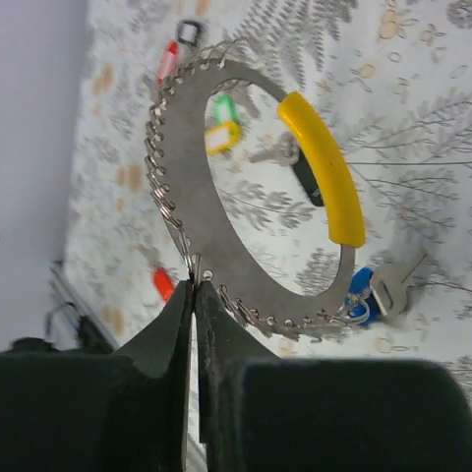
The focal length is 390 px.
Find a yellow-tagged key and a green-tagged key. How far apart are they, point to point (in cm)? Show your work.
Yellow-tagged key: at (221, 137), depth ≈ 34.0 cm
Green-tagged key: at (224, 105), depth ≈ 33.9 cm
Difference across the image ≈ 2.8 cm
Depth difference = 34.0 - 33.9 = 0.1 cm
Distance = √(difference across the image² + depth difference²) = √(2.8² + 0.1²) = 2.8 cm
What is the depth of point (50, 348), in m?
0.523
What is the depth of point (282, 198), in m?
0.292
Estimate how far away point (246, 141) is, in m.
0.324
